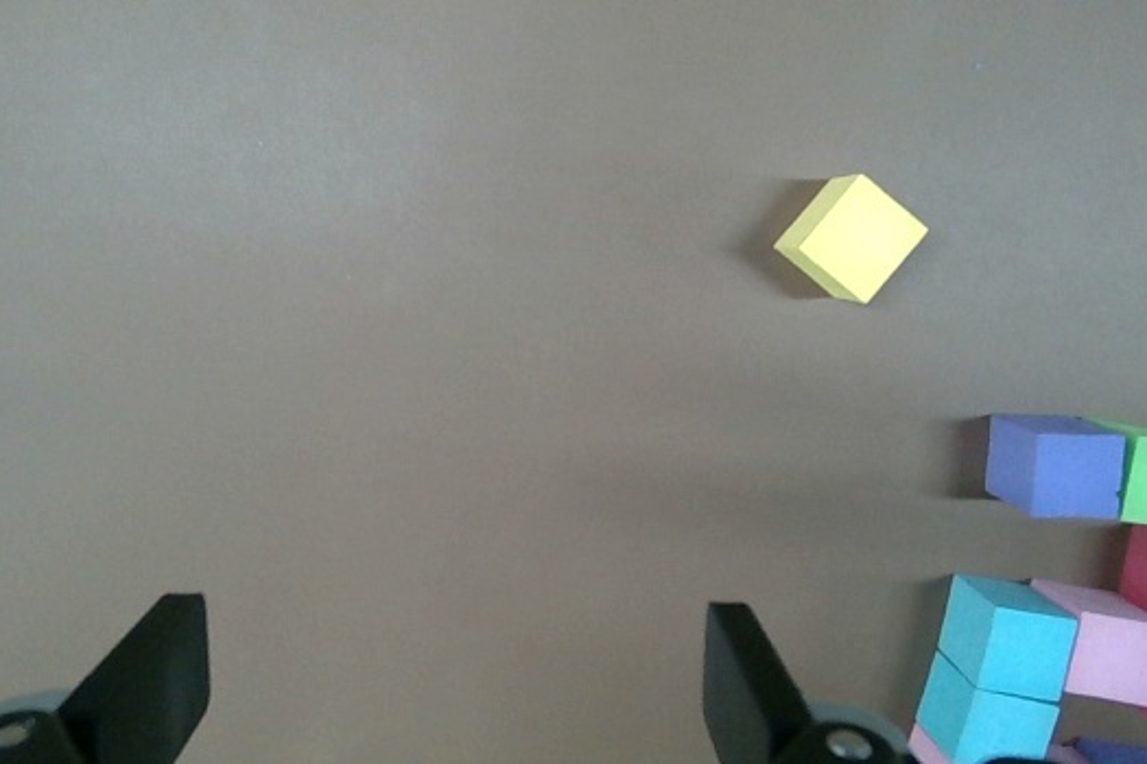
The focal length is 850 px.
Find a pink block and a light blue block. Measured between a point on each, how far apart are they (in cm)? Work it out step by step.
Pink block: pixel (1119, 653), depth ≈ 58.7 cm
Light blue block: pixel (1008, 634), depth ≈ 58.6 cm
Offset across the image ≈ 8.0 cm
Depth offset = 58.7 - 58.6 = 0.1 cm
Distance = √(offset across the image² + depth offset²) = √(8.0² + 0.1²) = 8.0 cm
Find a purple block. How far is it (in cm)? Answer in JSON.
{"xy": [1056, 463], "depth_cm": 56.8}
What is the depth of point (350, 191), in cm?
61.8
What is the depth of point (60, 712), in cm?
11.7
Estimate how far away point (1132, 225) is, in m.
0.611
